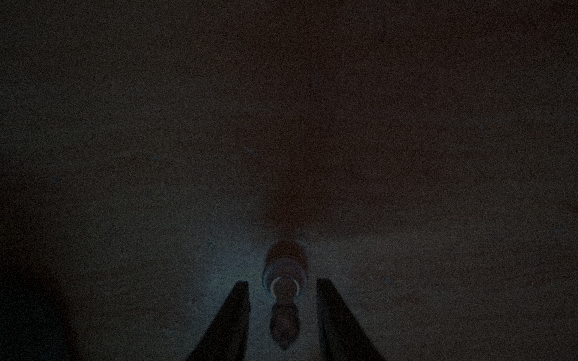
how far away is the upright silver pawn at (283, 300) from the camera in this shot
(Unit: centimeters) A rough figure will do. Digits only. 9
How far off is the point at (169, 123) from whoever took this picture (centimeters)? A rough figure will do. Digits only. 10
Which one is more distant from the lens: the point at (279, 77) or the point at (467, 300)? point at (467, 300)
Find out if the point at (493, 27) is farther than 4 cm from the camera Yes
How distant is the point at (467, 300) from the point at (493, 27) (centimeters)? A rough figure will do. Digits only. 14
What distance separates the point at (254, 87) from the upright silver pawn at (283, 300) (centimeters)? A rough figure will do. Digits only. 10
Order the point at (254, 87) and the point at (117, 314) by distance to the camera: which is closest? point at (254, 87)
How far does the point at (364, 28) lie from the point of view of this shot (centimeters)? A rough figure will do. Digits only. 9
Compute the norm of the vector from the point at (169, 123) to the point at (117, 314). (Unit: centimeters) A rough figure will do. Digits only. 12
